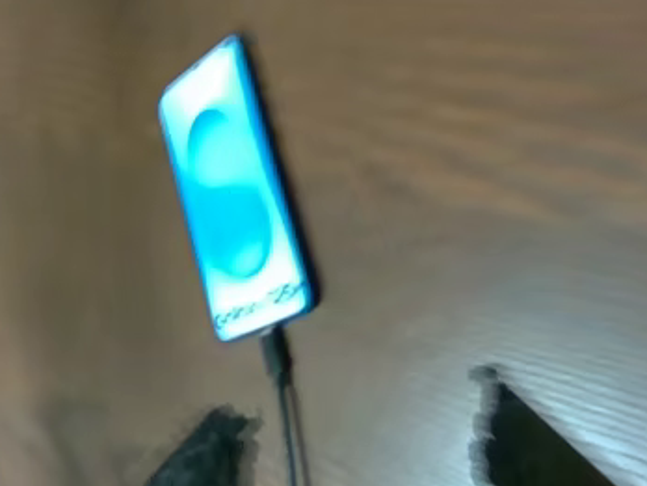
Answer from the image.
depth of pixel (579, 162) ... 23.2 cm
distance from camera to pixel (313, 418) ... 31.7 cm
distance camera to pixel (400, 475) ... 28.5 cm
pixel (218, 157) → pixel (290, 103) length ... 5.4 cm
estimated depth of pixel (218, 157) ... 34.1 cm
